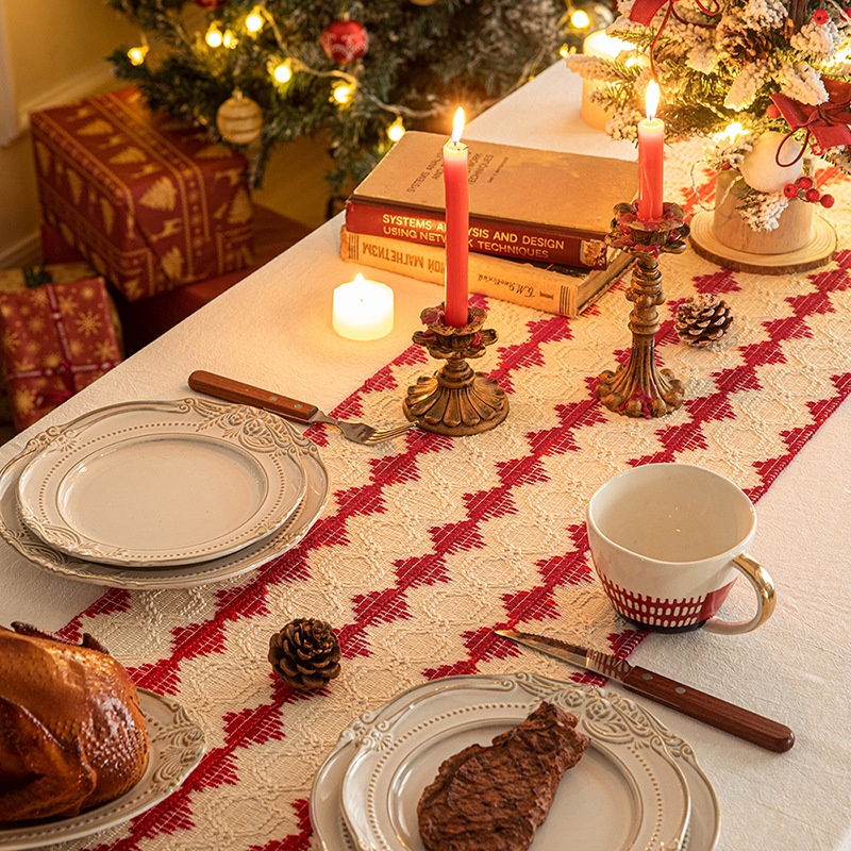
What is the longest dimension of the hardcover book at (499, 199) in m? My estimate is 0.24 m.
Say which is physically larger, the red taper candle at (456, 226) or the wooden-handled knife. The wooden-handled knife, in real size.
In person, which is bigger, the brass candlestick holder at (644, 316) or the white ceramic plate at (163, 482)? Probably the white ceramic plate.
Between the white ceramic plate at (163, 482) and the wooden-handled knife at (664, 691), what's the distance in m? About 0.41 m.
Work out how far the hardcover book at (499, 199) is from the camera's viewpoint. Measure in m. Estimated at 1.62 m.
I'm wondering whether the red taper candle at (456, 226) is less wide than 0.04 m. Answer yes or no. yes
